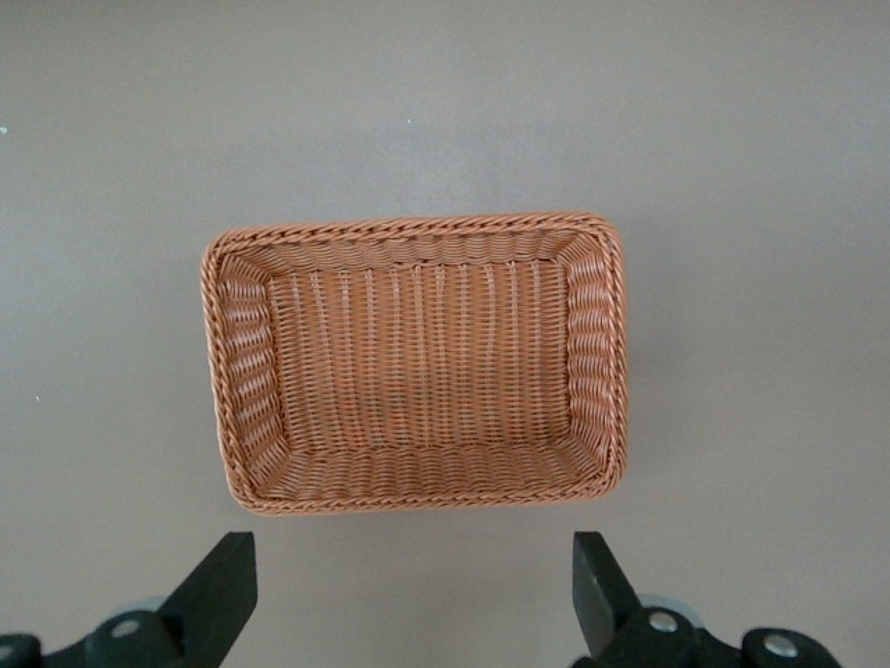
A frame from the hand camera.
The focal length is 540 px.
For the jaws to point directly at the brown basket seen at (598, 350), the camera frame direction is up.
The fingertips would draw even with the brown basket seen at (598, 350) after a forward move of 29.9 centimetres.
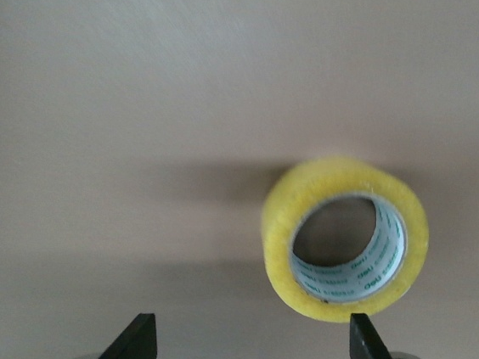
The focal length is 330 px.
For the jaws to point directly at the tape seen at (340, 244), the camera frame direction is up.
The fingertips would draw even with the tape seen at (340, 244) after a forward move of 9.7 centimetres.
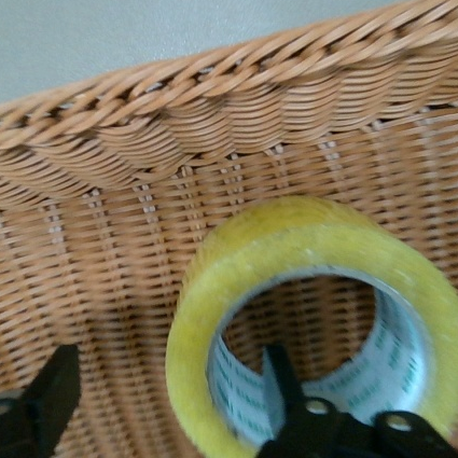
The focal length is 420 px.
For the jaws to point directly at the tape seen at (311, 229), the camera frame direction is up.
